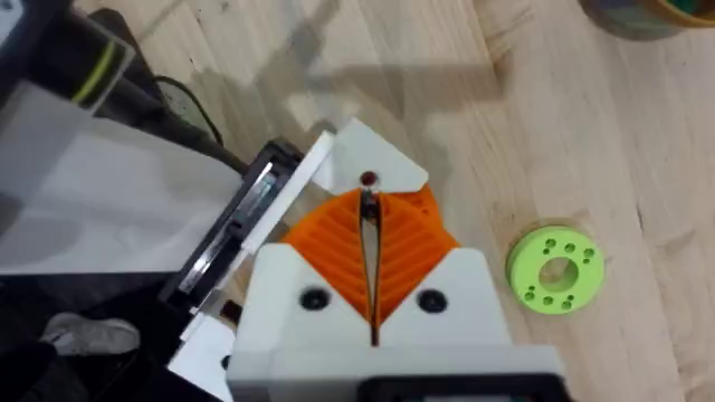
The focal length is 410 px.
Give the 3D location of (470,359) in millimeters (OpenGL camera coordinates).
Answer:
(26, -39, -98)

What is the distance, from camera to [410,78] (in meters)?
0.363

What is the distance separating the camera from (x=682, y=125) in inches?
14.41

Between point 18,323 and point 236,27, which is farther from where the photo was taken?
point 18,323

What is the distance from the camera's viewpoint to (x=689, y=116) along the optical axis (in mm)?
364

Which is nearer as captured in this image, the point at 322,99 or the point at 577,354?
the point at 322,99

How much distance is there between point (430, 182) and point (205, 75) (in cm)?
22.8

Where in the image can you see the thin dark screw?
[366, 218]

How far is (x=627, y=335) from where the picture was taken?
42.1 cm

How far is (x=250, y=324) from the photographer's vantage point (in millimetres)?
110

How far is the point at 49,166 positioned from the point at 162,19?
29.1cm

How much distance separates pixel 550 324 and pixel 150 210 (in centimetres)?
39.9

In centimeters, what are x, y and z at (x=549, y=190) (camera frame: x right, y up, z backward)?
(17.6, 0.5, -38.5)

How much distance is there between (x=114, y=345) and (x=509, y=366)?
1.462 meters

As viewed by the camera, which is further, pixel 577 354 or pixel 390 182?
pixel 577 354

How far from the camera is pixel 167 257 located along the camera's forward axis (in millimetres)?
189

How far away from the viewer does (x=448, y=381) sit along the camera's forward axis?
0.301 ft

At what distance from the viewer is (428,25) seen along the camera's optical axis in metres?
0.351

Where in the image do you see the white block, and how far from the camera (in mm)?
(374, 156), 211 mm
